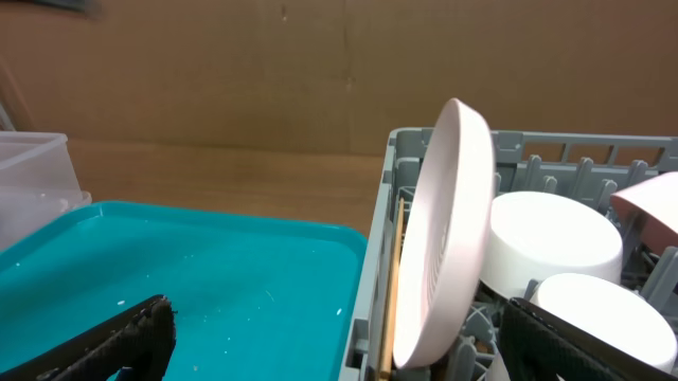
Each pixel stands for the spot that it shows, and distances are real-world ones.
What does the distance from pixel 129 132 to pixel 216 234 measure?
18.30 inches

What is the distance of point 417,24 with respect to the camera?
1.670ft

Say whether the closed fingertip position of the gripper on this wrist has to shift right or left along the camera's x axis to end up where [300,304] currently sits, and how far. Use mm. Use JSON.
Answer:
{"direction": "left", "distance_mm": 33}

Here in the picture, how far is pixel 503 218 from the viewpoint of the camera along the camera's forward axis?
0.280 m

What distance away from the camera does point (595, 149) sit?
0.425m

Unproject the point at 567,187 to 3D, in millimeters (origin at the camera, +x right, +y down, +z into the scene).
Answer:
(290, -2, 427)

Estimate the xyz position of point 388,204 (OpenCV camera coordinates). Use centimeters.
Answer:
(4.5, 1.3, 29.9)

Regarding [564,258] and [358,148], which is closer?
[564,258]

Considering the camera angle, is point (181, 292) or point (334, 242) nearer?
point (181, 292)

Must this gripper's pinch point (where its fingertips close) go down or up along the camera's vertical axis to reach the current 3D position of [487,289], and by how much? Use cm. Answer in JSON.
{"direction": "down", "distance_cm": 4.9}

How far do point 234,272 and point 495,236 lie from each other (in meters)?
0.256

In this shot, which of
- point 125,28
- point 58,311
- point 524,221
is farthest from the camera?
point 125,28

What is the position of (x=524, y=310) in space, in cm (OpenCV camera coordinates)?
(4.7, 3.0, 8.4)

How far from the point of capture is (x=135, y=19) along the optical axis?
23.96 inches

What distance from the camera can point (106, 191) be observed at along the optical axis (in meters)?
0.542

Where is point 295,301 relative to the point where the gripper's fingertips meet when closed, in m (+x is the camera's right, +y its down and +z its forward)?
(-0.038, 0.071, 0.231)

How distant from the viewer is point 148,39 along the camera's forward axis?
62.1 centimetres

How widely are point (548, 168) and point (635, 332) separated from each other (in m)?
0.309

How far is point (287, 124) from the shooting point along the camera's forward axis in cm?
63.5

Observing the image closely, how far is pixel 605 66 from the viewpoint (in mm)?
487

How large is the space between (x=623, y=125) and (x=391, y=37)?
14.93 inches

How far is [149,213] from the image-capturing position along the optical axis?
1.510 ft

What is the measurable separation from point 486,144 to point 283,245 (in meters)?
0.293

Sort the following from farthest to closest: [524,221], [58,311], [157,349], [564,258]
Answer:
[58,311], [524,221], [564,258], [157,349]

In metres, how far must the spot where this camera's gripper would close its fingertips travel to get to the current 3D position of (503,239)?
0.210

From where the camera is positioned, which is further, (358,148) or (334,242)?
(358,148)

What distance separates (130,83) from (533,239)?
29.02 inches
